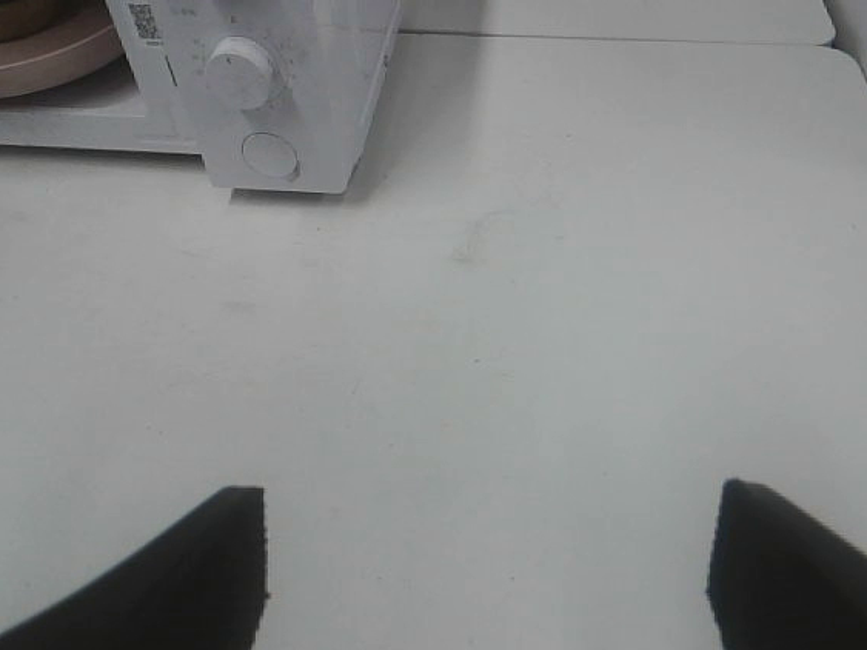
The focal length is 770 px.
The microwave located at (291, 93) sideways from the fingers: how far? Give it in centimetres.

left: 11.0 centimetres

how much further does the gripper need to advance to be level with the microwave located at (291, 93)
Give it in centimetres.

38.4 centimetres

